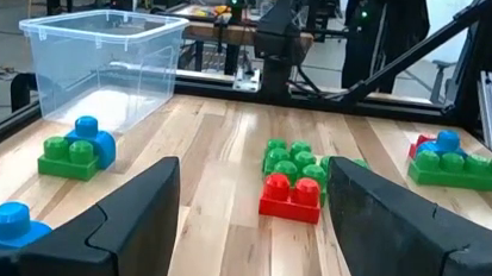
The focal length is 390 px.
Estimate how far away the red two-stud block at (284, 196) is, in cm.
40.4
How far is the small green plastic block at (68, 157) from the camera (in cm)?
44.2
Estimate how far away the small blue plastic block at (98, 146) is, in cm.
46.9
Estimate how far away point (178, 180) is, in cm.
9.8
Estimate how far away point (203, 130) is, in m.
0.612
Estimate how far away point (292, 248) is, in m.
0.366
